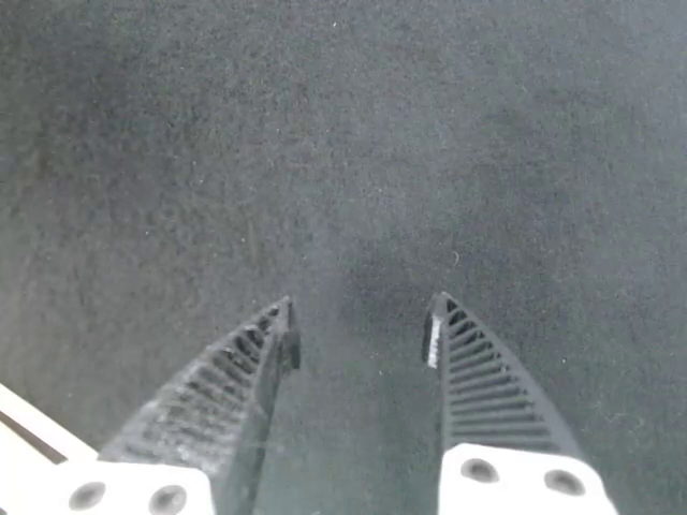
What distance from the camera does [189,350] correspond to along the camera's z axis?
0.558 feet

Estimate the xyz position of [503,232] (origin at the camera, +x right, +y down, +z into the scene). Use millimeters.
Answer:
(66, -7, 192)

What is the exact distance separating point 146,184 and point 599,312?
179 mm

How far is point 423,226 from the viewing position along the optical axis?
18.9 cm

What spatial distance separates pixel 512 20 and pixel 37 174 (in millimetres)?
198

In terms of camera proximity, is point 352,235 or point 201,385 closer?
point 201,385

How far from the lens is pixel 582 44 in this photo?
21.0cm

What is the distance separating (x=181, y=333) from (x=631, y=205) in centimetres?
18.3

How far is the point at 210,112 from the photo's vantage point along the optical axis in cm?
18.7

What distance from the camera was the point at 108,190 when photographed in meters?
0.177

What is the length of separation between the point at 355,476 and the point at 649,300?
13.3 cm

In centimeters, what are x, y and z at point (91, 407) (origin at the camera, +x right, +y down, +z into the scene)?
(-8.2, 5.3, 16.4)

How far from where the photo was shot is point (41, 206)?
0.568ft

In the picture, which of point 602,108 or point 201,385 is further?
point 602,108

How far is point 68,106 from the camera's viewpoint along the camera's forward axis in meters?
0.181

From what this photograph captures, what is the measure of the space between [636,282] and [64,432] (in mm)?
215

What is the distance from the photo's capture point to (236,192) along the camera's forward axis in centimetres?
18.2

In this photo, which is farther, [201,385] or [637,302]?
[637,302]

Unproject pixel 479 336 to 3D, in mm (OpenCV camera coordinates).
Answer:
(32, 20, 111)

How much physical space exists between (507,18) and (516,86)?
0.031m

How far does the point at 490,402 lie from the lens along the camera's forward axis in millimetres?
92
